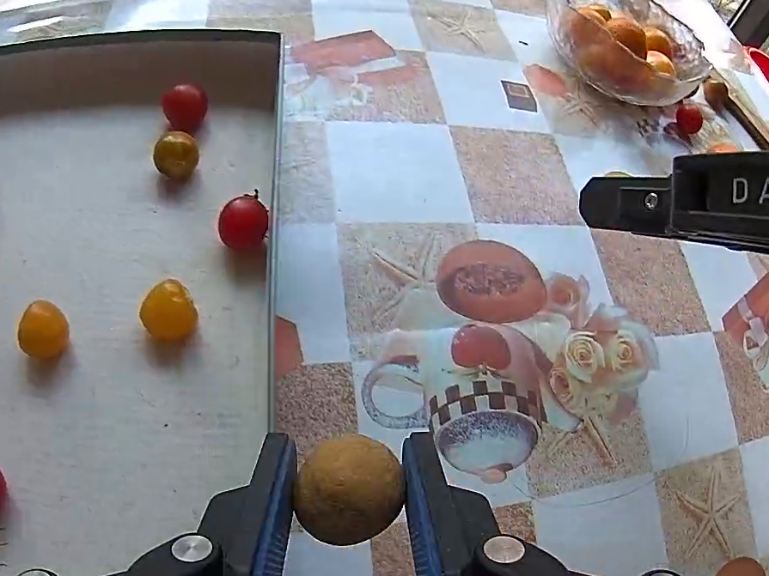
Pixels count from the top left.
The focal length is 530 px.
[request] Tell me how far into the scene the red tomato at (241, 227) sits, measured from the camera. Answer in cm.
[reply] Roughly 20.6 cm.
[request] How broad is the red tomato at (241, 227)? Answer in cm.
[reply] The red tomato at (241, 227): about 2.1 cm.
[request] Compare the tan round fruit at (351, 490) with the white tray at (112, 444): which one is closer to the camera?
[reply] That would be the tan round fruit.
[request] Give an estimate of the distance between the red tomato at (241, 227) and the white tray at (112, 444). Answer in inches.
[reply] approx 3.8 in
